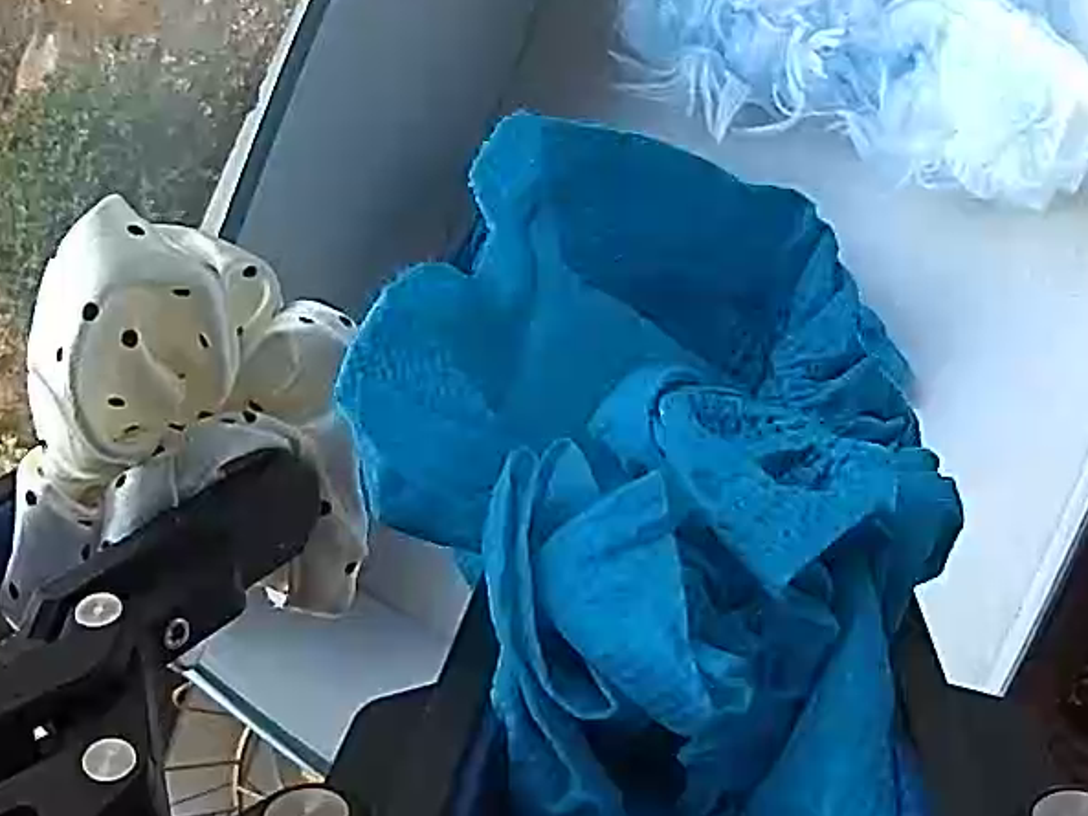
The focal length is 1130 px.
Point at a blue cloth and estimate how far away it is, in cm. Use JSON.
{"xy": [652, 404], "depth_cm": 10.9}
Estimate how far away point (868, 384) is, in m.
0.123
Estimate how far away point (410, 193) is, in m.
0.314
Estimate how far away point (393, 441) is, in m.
0.117
